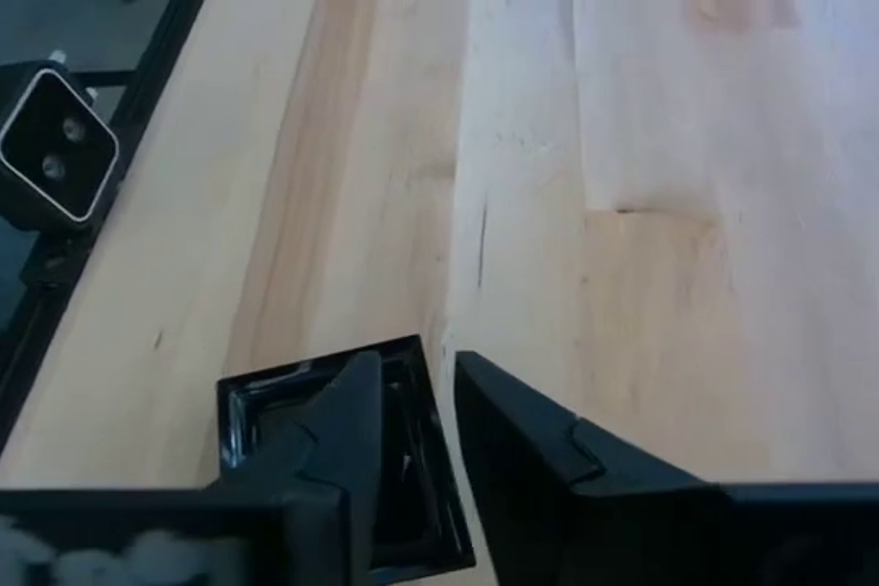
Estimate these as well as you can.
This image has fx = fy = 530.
Q: In the gripper's camera frame: up or down to point at the angular black plate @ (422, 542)?
A: down
Q: What distance along the pointing axis separates the jaws from the angular black plate?
A: 0.006 metres
